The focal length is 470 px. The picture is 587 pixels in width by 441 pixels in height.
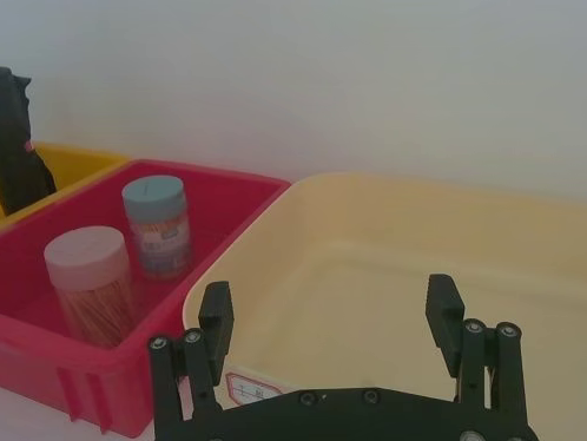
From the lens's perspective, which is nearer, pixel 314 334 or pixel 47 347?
pixel 47 347

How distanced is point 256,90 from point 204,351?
34.1 centimetres

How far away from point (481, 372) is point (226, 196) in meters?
0.332

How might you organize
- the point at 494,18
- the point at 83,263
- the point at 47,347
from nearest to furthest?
1. the point at 47,347
2. the point at 83,263
3. the point at 494,18

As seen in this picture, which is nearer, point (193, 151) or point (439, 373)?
point (439, 373)

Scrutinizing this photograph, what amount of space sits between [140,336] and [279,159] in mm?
261

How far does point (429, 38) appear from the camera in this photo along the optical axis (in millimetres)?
360

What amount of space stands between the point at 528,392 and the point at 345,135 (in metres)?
0.255

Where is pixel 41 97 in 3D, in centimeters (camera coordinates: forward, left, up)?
(53.5, 28.9, 14.2)

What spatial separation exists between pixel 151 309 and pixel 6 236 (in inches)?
4.66

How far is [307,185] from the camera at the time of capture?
1.357 ft

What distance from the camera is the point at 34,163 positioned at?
464mm

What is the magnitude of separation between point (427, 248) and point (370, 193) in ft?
0.234

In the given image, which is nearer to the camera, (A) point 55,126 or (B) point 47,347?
(B) point 47,347

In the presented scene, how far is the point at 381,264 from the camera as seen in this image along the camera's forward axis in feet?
1.387

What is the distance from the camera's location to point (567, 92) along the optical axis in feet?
1.134

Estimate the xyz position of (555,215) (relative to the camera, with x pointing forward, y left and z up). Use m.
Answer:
(0.363, -0.211, 0.004)

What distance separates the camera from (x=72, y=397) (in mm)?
273

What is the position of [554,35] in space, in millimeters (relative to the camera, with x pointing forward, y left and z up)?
(333, -196, 139)

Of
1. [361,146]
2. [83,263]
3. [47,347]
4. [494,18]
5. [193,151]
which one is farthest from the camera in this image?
[193,151]

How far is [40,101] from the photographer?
53.9 cm

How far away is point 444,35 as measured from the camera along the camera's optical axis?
1.166 ft

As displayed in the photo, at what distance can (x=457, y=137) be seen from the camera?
39.1cm
